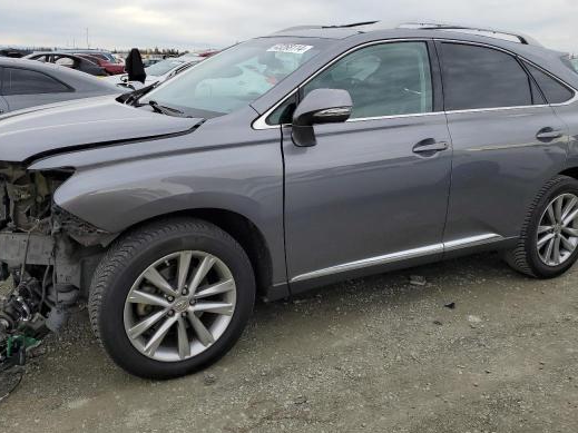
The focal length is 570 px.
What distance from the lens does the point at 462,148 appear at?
11.5 ft

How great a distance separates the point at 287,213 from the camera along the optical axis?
2.96m

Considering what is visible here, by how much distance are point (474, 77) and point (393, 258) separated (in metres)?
1.33

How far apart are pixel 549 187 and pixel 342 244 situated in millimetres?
1748

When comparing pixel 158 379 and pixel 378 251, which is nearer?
pixel 158 379

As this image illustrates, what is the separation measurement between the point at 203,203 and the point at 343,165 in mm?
817

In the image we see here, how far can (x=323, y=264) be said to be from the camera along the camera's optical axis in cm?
319

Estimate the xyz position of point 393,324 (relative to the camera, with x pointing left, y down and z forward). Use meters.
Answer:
(-0.65, 0.67, 3.54)

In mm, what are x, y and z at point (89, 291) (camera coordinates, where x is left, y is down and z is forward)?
(950, 355, 2687)

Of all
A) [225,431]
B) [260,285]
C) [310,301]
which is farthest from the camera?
[310,301]

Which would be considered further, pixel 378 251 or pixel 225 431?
pixel 378 251

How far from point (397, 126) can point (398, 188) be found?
1.21 feet

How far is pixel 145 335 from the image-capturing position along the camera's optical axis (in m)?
2.79

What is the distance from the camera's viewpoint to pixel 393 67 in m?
3.41

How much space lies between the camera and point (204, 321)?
9.75 ft

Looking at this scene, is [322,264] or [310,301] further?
[310,301]

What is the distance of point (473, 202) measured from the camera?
144 inches

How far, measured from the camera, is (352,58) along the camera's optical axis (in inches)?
128

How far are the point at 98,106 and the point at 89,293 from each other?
1259 millimetres

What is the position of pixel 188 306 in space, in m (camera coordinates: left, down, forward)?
(0.50, 0.45, 2.82)

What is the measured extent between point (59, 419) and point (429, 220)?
229 cm

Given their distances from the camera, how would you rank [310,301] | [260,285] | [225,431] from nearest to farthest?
[225,431], [260,285], [310,301]

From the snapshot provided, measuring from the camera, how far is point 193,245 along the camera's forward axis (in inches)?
107
